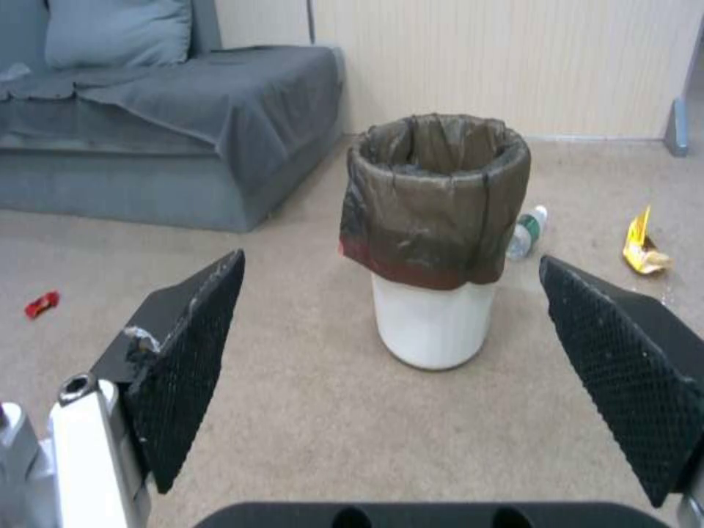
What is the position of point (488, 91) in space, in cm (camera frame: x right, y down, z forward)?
(53.1, -50.9, 136.7)

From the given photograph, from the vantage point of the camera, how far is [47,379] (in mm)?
640

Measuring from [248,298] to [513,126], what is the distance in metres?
1.148

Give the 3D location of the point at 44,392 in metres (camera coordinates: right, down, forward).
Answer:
(-0.529, 0.161, 0.619)

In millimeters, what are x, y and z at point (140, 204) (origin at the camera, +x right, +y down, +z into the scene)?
(-631, -144, 1078)

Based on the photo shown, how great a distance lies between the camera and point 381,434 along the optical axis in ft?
1.651

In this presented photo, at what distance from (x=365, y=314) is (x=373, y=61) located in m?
1.027

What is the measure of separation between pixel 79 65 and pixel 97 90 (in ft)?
2.154

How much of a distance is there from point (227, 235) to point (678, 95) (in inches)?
59.36

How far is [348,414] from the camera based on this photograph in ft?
1.749

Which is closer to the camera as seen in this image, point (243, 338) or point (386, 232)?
point (386, 232)

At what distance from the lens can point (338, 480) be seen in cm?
45.9

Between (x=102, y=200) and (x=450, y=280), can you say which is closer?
(x=450, y=280)

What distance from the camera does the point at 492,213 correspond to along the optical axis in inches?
17.96

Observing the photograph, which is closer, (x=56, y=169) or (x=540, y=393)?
(x=540, y=393)

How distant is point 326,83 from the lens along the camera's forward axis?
1.280 m

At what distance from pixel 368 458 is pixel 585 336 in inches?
16.58

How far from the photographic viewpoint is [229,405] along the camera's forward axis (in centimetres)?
56.3

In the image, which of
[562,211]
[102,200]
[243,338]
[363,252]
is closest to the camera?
[363,252]

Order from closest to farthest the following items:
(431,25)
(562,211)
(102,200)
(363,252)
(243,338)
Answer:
(363,252) → (243,338) → (562,211) → (102,200) → (431,25)

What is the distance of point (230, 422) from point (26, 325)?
22.52 inches

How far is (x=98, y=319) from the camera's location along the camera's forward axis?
764 millimetres

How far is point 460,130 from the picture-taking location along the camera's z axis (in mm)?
617
